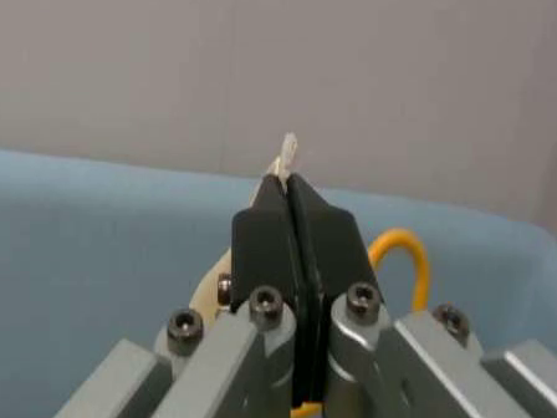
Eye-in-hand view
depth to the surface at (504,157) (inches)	34.4
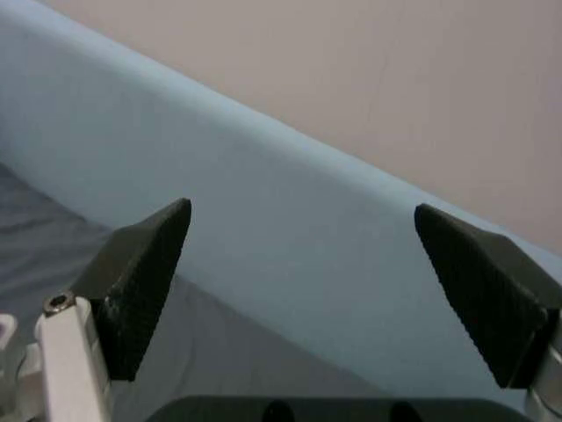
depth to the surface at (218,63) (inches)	31.7
